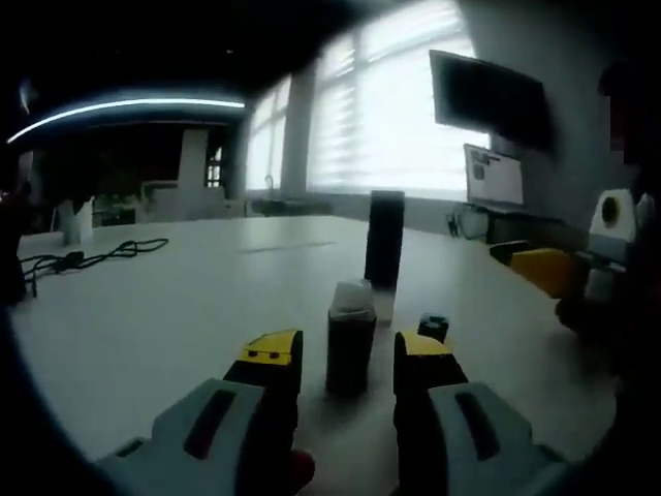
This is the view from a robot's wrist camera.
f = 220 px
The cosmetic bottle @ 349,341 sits one hundred two millimetres from the camera.
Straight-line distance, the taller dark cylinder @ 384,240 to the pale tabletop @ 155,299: two hundred ninety-five millimetres.
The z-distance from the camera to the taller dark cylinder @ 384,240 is one hundred eighty-seven millimetres.
